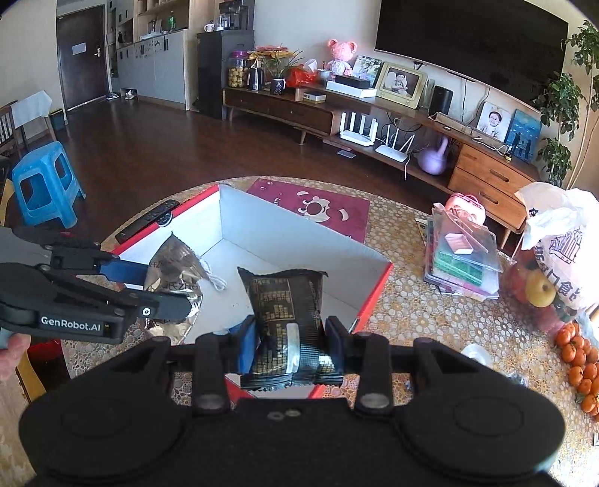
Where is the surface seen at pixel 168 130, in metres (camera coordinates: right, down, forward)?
(-1.180, -1.179, 2.254)

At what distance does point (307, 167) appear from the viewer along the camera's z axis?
178.6 cm

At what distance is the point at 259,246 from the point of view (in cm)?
43.5

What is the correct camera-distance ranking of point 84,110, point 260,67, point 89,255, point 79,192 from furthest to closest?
1. point 84,110
2. point 260,67
3. point 79,192
4. point 89,255

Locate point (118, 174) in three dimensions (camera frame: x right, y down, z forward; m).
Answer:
(-1.286, -0.597, 1.687)

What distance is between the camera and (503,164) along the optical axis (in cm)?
109.7

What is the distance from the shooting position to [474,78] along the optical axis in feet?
3.78

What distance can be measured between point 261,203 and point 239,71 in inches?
88.02

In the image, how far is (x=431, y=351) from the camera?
79mm

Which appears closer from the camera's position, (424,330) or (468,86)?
(424,330)

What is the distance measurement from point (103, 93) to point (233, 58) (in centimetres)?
376.2

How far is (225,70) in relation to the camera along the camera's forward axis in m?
2.04

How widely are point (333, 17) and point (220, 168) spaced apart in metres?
1.43

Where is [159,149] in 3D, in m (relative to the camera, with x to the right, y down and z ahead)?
(-1.095, -0.868, 1.965)

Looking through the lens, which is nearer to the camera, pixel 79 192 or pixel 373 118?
pixel 79 192

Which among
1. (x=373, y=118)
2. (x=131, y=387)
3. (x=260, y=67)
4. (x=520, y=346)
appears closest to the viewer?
(x=131, y=387)

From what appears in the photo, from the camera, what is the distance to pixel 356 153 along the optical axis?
1.98 meters

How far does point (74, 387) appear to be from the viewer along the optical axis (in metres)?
0.05

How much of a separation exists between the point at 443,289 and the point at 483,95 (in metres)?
1.60

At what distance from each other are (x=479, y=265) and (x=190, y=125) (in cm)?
265.7

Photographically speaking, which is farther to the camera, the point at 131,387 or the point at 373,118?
the point at 373,118

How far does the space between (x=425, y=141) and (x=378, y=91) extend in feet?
1.55

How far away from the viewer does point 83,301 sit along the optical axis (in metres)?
0.11
